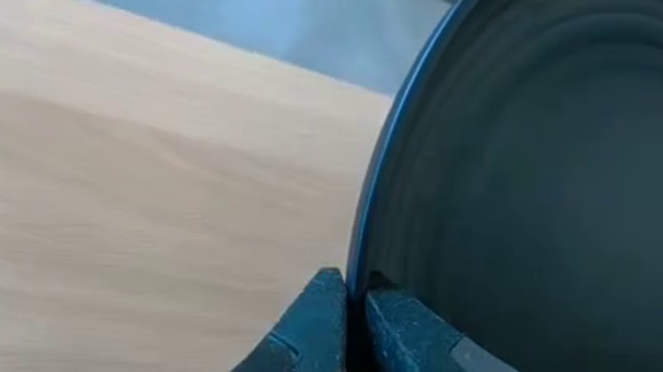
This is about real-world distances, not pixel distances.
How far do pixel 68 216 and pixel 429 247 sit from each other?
0.120 metres

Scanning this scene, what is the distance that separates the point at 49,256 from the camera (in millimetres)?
163

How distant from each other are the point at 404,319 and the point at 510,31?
7.8cm

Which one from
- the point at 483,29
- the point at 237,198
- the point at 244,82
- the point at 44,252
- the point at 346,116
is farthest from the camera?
the point at 346,116

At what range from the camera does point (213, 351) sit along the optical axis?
179 millimetres

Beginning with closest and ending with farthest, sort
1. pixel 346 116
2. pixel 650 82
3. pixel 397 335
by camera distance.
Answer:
pixel 397 335 < pixel 650 82 < pixel 346 116

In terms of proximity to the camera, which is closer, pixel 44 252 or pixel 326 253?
pixel 44 252

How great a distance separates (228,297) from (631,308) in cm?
12.8

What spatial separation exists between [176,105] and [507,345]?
14.6cm

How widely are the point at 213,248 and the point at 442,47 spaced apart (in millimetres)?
115

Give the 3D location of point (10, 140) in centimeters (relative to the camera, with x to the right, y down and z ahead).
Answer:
(-10.7, -1.5, 16.9)

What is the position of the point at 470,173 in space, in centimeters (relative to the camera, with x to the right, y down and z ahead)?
(3.4, -0.3, 12.9)

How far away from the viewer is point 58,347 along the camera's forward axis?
156 millimetres

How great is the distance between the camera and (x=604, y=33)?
135mm

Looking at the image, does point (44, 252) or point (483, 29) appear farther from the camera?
point (44, 252)

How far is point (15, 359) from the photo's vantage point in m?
0.149

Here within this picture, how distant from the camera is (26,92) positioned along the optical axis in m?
0.177

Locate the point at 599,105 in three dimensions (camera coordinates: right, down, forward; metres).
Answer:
(0.069, -0.021, 0.138)

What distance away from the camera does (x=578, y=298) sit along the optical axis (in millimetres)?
142

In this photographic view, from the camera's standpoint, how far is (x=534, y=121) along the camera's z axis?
0.436 feet

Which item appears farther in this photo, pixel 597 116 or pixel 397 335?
pixel 597 116

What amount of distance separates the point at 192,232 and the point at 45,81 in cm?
7.5

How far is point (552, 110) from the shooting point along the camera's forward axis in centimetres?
13.4
